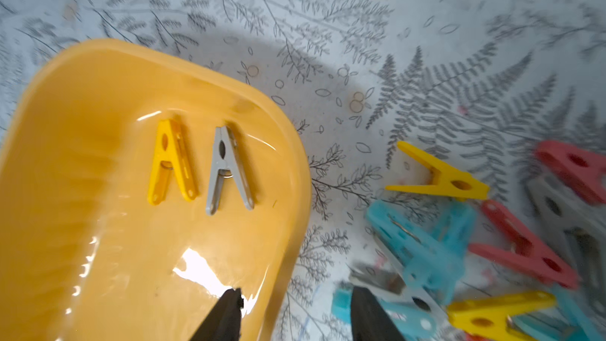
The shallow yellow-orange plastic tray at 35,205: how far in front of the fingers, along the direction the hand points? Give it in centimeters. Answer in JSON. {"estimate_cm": 6.3}
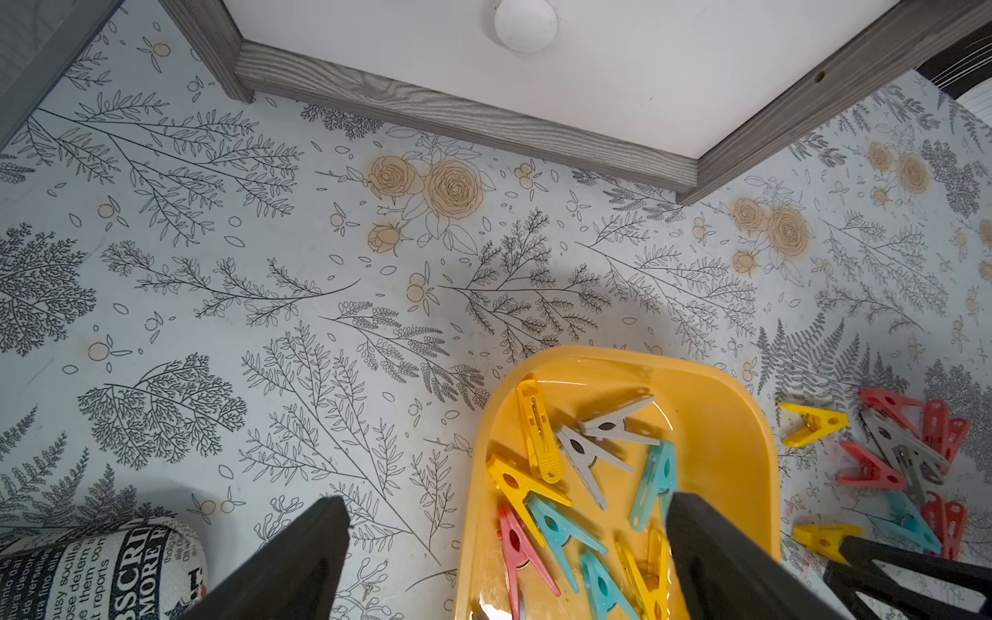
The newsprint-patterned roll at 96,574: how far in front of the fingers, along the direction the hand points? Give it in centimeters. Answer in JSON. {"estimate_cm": 2.2}
